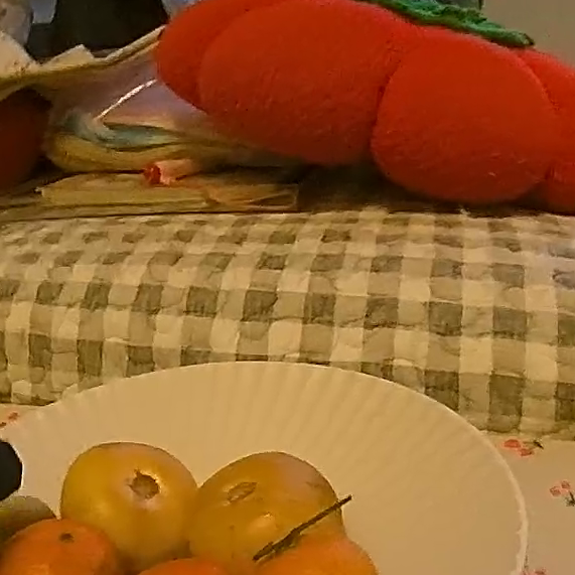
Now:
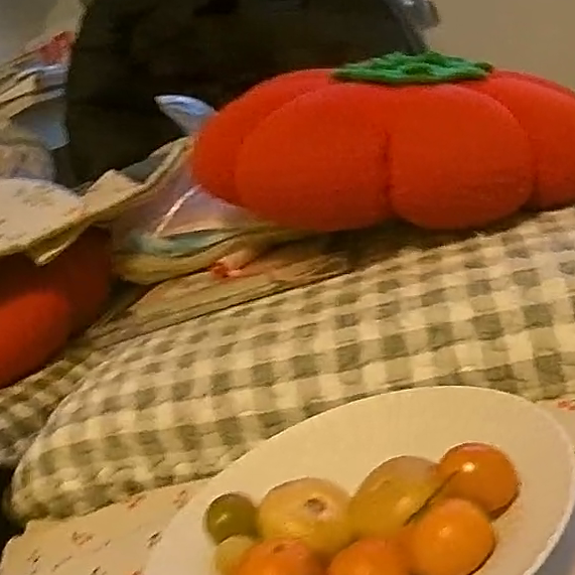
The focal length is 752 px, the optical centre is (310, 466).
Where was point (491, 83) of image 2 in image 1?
[529, 53]
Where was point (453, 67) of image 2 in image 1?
[490, 27]
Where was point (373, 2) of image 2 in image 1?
out of view
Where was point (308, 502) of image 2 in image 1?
[136, 479]
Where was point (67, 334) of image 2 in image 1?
out of view
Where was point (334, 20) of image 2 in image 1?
out of view
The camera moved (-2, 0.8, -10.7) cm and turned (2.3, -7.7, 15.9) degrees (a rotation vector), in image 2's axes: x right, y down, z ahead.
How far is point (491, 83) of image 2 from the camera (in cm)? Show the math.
Match in image 1: (529, 53)
Lens distortion: too large to triangulate
Depth ≈ 54.7 cm
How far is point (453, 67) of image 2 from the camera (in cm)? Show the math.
Match in image 1: (490, 27)
Lens distortion: too large to triangulate
Depth ≈ 57.0 cm
